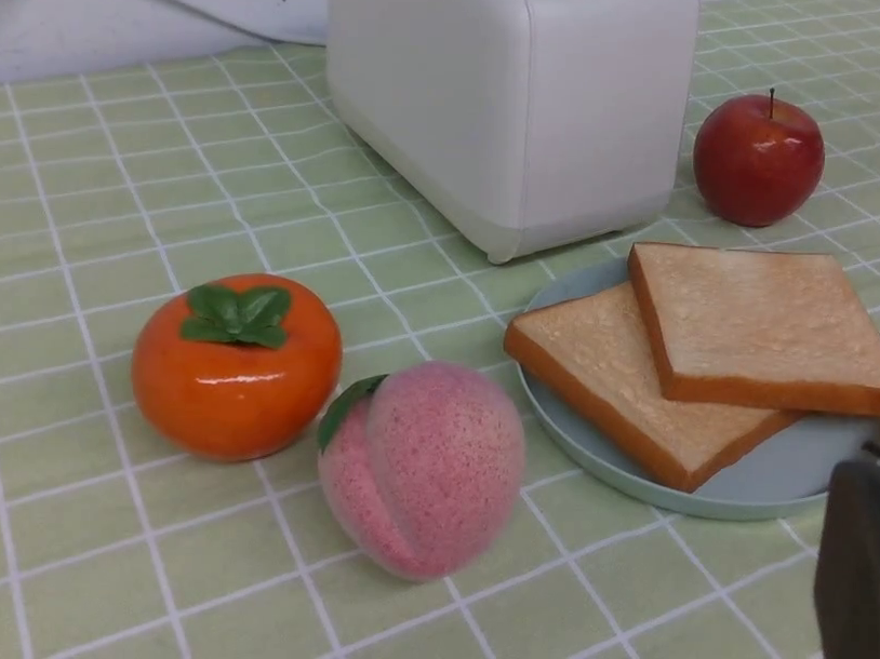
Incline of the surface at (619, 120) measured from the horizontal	87 deg
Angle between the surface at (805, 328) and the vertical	88 deg
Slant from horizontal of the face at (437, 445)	37 deg
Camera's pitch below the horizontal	38 deg
